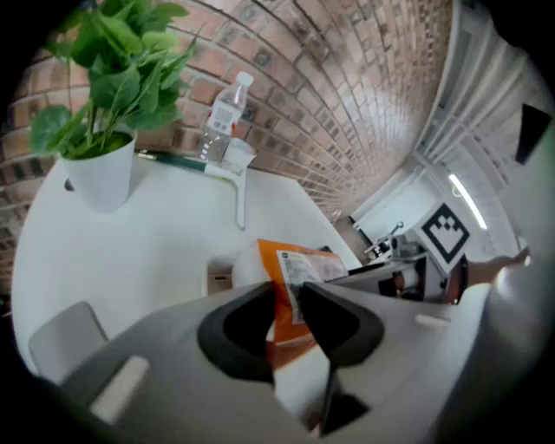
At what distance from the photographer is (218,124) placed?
19.6 centimetres

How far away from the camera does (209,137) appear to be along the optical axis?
0.688 feet

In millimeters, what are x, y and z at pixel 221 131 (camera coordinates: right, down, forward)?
(-112, -172, 209)

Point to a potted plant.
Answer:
(104,130)

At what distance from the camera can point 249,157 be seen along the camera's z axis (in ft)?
0.93

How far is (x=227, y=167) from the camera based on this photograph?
27.4cm

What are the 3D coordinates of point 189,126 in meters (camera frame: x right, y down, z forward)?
(-0.190, -0.200, 0.206)

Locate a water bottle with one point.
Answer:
[224, 118]

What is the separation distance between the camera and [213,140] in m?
0.22

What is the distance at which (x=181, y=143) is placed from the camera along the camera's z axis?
22.2 centimetres

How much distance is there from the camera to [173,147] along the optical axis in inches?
8.49

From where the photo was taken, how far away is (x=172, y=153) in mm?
220
